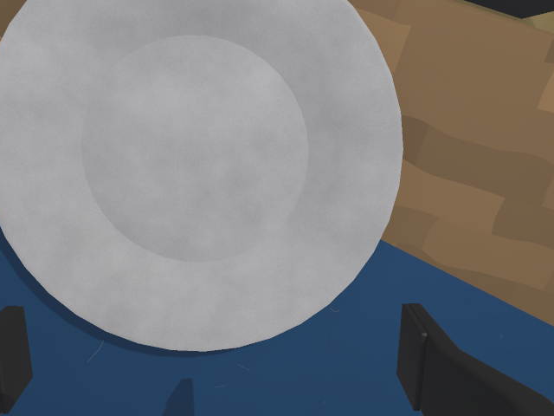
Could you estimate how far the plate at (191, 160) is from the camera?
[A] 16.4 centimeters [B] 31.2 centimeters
B
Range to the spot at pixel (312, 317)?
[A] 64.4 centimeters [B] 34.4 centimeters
B
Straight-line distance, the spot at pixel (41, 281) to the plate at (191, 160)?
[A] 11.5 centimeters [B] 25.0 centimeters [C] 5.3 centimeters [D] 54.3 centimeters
A
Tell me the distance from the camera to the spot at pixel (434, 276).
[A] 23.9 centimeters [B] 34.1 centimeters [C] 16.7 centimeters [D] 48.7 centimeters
B
